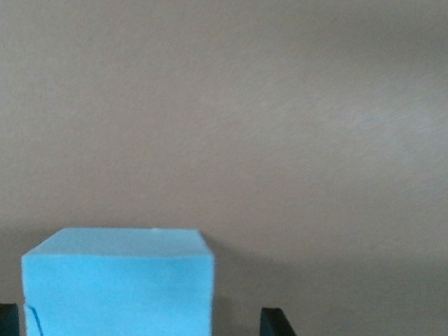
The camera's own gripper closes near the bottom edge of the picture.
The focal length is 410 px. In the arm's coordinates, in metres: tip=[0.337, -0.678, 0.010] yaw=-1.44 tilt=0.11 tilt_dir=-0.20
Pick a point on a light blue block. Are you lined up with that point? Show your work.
Light blue block: pixel (118, 309)
Spot straight below the gripper: (140, 331)
Gap right in the image ≈ -0.005 m
Gap up in the image ≈ 0.021 m
Image right, in the arm's axes = (cos(yaw), sin(yaw)) = (cos(-1.44), sin(-1.44)) = (0.130, -0.991)
Image up, in the arm's axes = (-sin(yaw), cos(yaw)) = (0.991, 0.130)
Move = gap right × image right + gap up × image up = -0.005 × (0.130, -0.991) + 0.021 × (0.991, 0.130) = (0.020, 0.008) m
Target = tip + move = (0.337, -0.678) + (0.020, 0.008) = (0.357, -0.670) m
Length of the move = √(0.020² + 0.008²) = 0.022 m
Lined up (within 0.02 m)? 0.022 ≥ 0.02, so no
